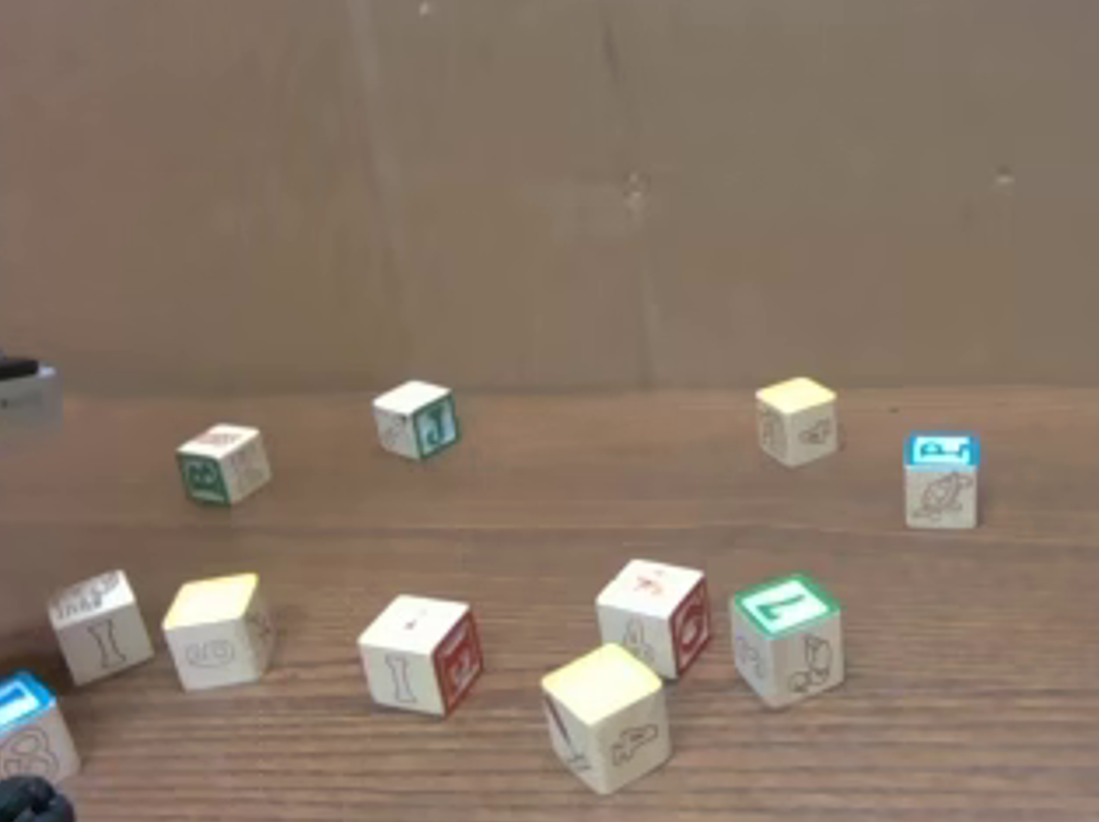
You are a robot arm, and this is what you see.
To get the pale cube at column 5, row 729 sliding toward the wooden cube at column 603, row 690, which side of it do I hit, right or left, camera view? -> left
From the camera, which is not to the right of the other, the pale cube at column 5, row 729 or the blue-faced cube at column 939, row 452? -> the pale cube
When passing the wooden cube at column 603, row 690 over to the blue-faced cube at column 939, row 452, does the object travel rightward in the photo? -> yes
If this photo were flipped upside down, would the blue-faced cube at column 939, row 452 appear below the wooden cube at column 603, row 690? -> yes
If y grows downward from the top of the photo, does the blue-faced cube at column 939, row 452 have a bigger y than the wooden cube at column 603, row 690? -> no
